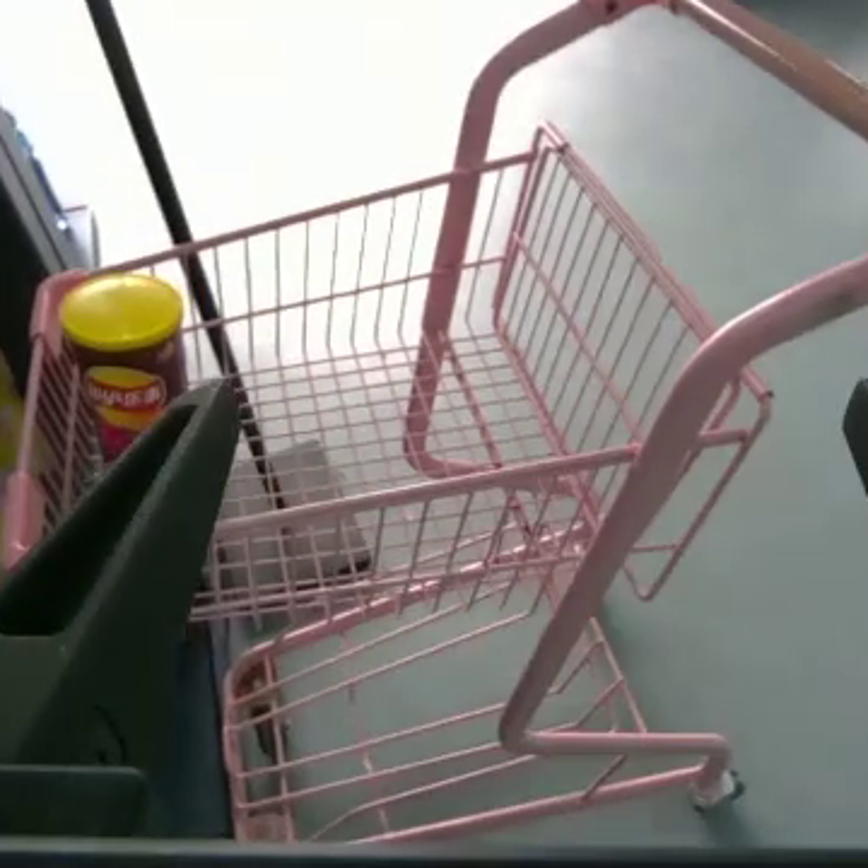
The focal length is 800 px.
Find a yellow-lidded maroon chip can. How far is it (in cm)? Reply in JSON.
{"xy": [124, 309], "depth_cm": 48.0}
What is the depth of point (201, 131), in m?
2.39
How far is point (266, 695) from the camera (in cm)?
106.3
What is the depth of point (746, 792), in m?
1.05
